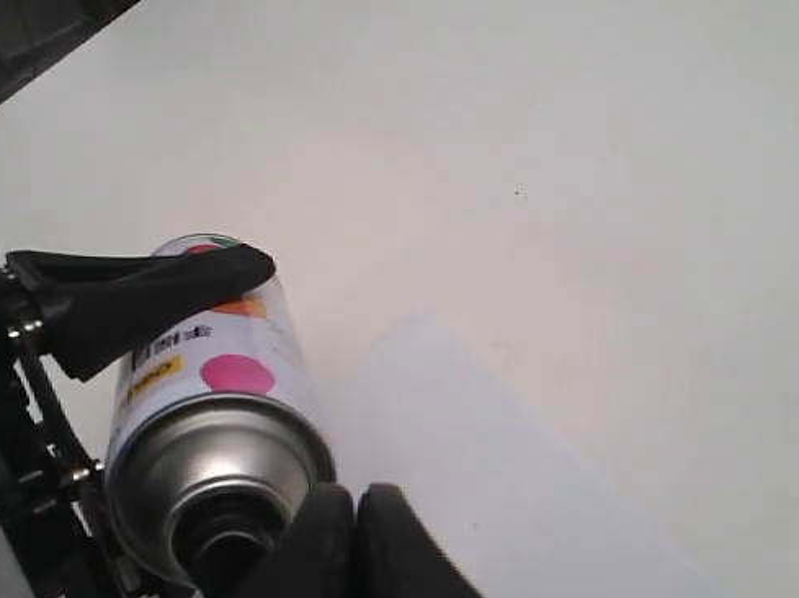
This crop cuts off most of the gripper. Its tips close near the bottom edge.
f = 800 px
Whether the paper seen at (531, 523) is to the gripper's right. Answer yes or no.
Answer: yes
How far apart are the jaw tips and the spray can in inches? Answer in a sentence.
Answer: The spray can is located 3.4 inches from the end effector's fingertips.
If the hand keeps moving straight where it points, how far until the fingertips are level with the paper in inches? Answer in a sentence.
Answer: Along the tool axis, the paper sits beyond the tool tip by 7.4 inches.
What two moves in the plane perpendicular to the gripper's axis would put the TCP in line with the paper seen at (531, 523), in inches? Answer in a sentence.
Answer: The alignment correction needed for the paper seen at (531, 523) in the tool frame is 3.1 inches to the right and 4.2 inches down.
